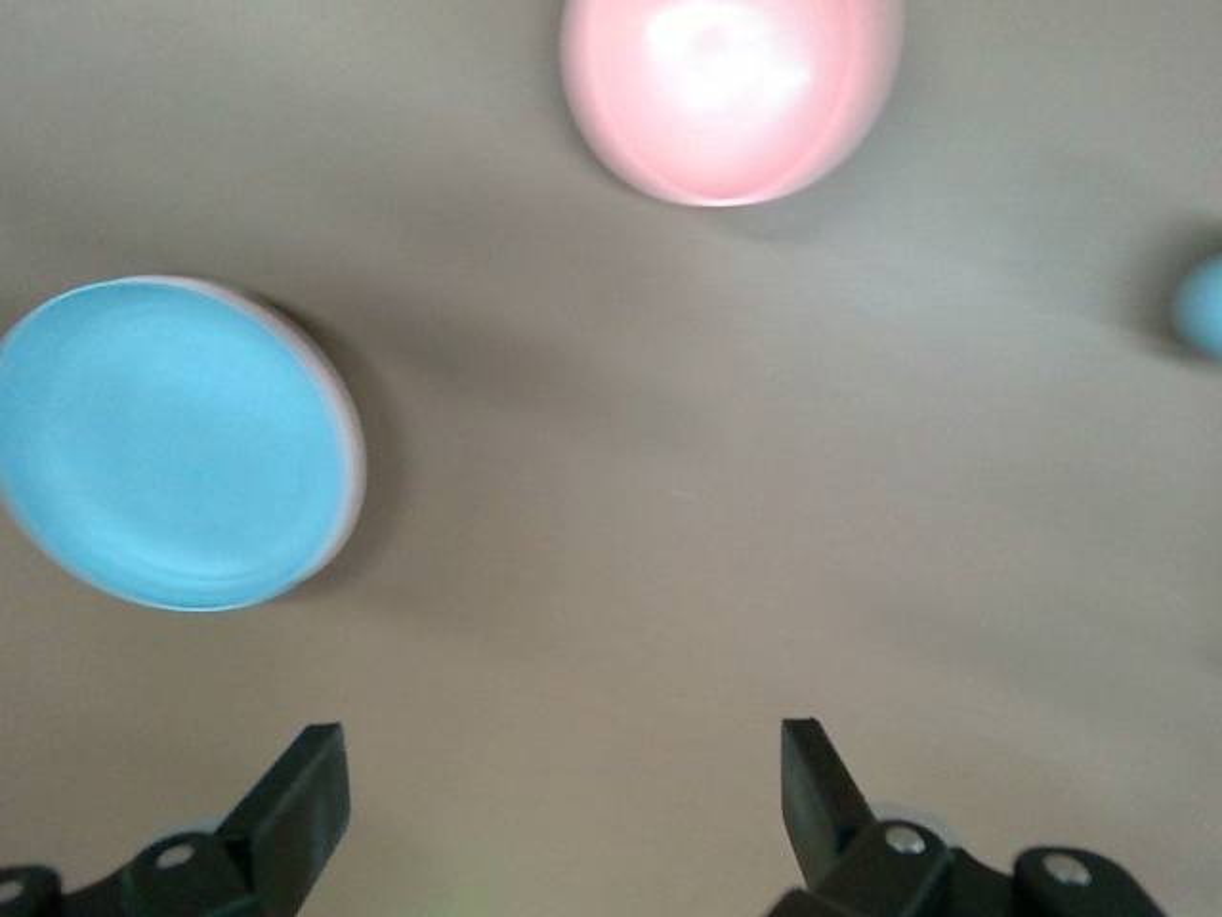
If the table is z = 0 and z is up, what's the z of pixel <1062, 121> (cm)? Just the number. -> 0.0
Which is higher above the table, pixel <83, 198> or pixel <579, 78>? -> pixel <579, 78>
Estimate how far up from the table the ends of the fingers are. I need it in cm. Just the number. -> 29.5
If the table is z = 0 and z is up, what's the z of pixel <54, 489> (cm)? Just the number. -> 2.6
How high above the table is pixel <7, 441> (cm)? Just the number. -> 3.7
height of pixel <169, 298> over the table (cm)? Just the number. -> 2.0
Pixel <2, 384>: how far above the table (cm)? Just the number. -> 3.9
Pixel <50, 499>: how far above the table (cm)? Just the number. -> 2.8
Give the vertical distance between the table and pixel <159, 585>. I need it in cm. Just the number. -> 2.6
